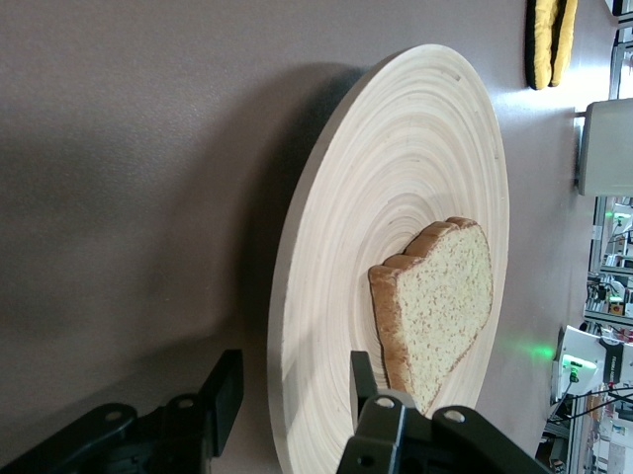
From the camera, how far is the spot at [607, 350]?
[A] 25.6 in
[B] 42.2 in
[B] 42.2 in
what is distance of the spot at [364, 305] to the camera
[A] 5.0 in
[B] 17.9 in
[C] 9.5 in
[C] 9.5 in
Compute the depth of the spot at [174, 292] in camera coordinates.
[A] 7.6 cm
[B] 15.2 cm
[B] 15.2 cm
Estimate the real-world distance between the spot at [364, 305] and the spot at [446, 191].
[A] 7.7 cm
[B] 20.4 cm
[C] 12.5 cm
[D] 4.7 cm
[C] 12.5 cm
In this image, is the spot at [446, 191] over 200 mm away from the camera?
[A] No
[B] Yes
[B] Yes
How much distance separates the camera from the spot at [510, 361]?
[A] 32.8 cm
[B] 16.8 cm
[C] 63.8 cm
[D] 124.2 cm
[C] 63.8 cm
